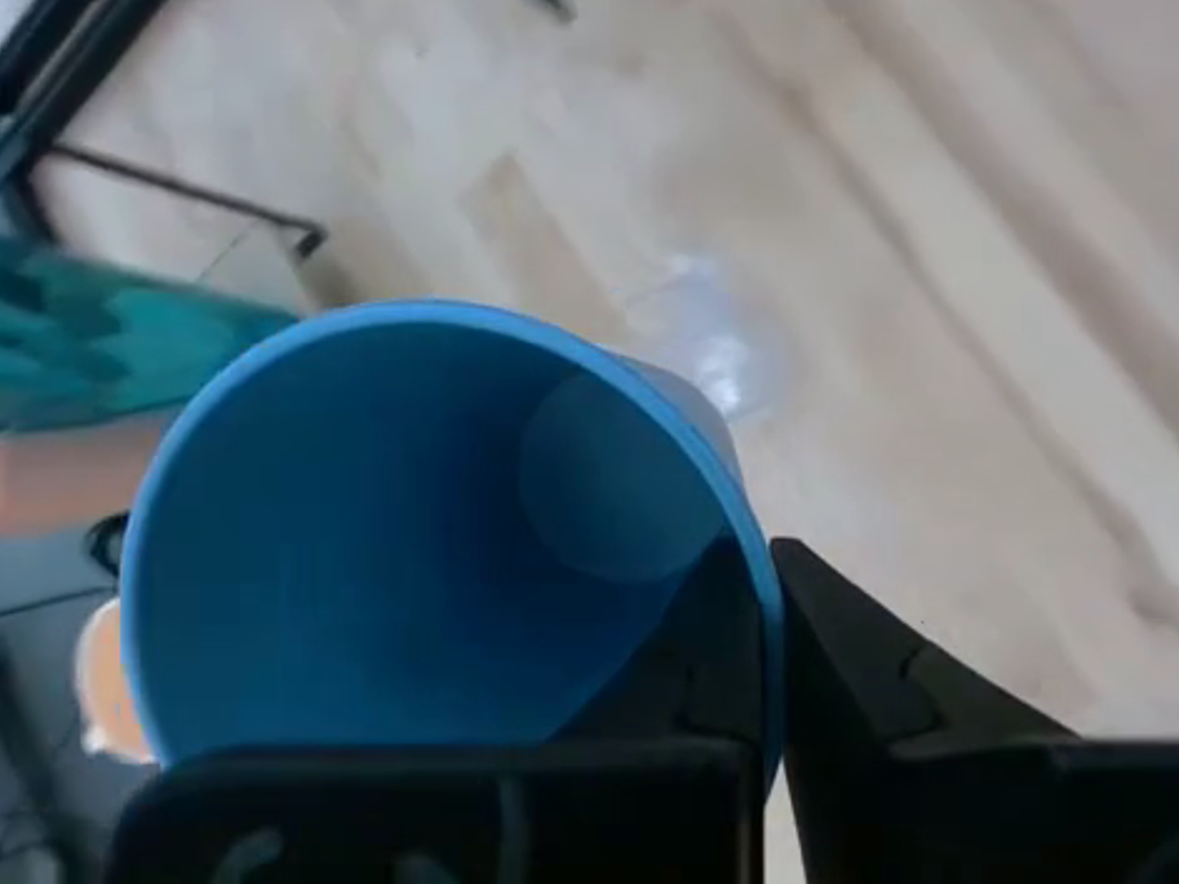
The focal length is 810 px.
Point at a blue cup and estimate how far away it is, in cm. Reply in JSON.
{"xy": [439, 499], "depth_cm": 15.5}
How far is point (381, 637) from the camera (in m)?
0.133
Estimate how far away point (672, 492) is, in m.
0.180
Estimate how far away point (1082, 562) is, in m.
0.381
